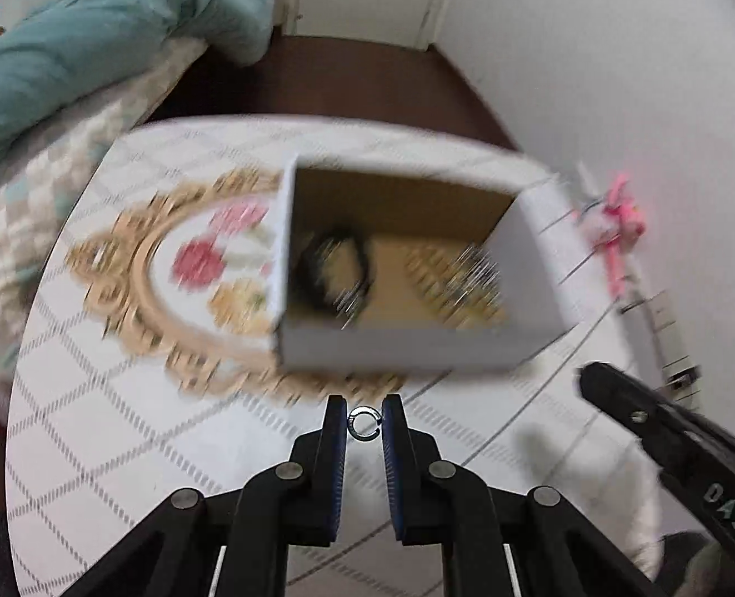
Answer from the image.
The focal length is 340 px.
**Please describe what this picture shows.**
A black two-fingered gripper holds a small silver ring above a white patterned table, on which an open box containing jewellery-like items stands near a printed floral oval frame.

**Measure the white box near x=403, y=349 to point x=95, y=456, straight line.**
209 millimetres.

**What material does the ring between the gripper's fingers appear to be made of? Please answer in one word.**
Metal

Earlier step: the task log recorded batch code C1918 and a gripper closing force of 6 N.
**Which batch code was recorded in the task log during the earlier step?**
The recorded batch code was C1918.

